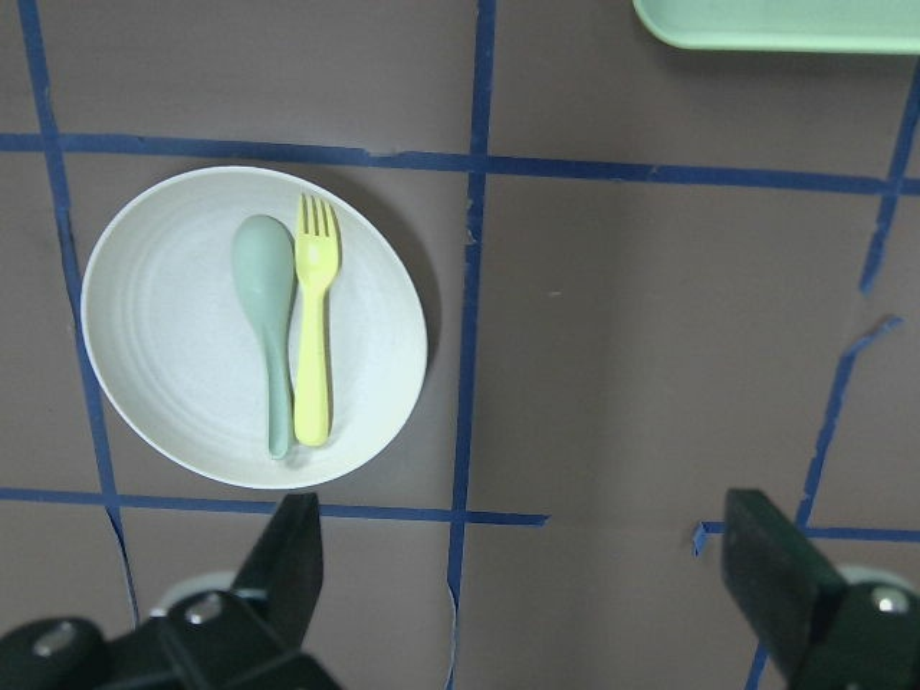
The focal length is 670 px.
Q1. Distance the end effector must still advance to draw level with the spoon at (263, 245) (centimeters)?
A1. ~24 cm

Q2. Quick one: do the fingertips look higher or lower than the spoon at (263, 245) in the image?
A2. lower

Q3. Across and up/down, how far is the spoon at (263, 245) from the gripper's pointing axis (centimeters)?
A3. 14 cm to the left, 5 cm up

